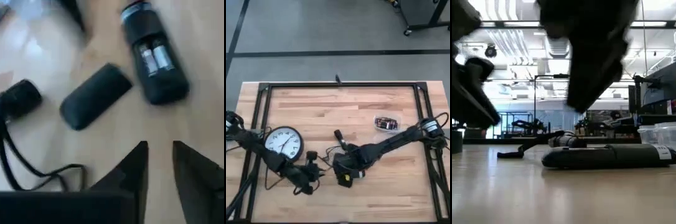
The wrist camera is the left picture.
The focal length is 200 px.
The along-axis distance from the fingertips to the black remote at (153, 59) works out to 0.09 m.
